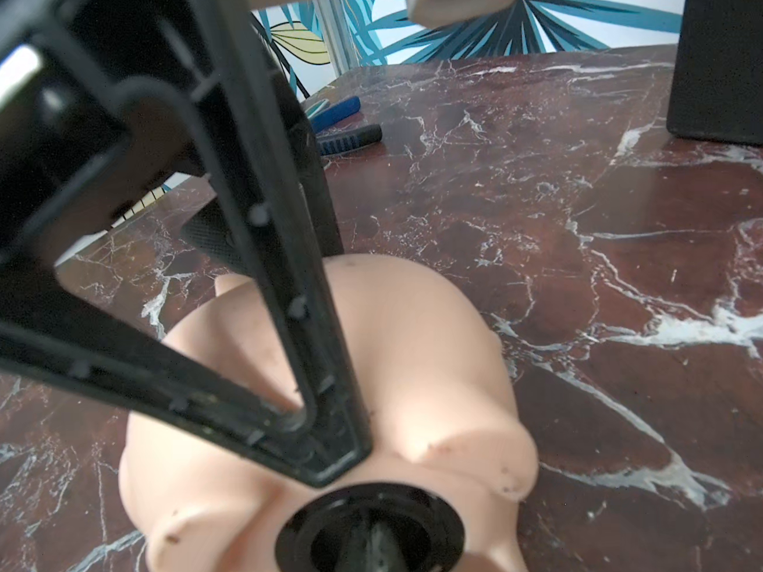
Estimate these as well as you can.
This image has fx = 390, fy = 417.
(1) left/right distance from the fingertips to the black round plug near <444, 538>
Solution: For the black round plug near <444, 538>: 17 millimeters right.
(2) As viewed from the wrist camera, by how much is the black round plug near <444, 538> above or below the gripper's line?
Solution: 4 millimeters up in the wrist view.
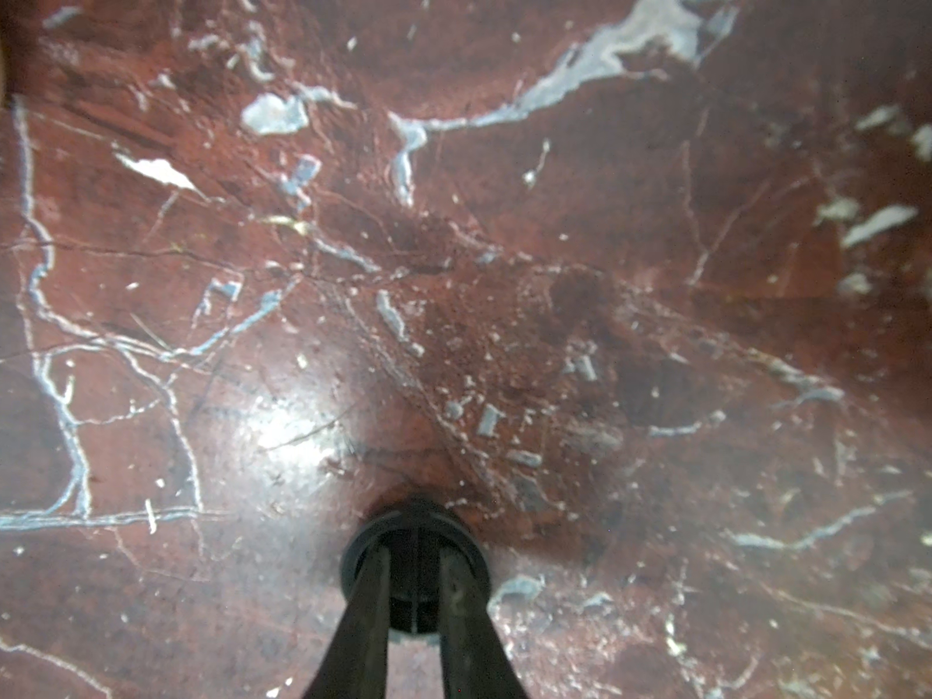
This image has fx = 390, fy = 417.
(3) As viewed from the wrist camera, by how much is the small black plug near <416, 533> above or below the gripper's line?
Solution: 8 millimeters up in the wrist view.
